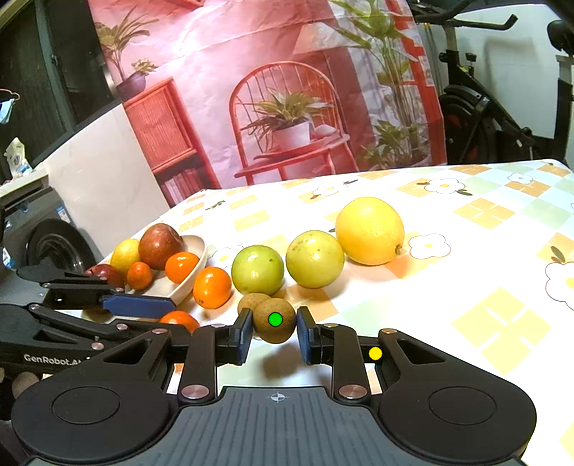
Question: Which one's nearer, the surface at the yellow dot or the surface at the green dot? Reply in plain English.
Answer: The surface at the yellow dot sits closer.

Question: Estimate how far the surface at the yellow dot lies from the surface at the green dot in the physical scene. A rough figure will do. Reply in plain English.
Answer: Around 6 cm.

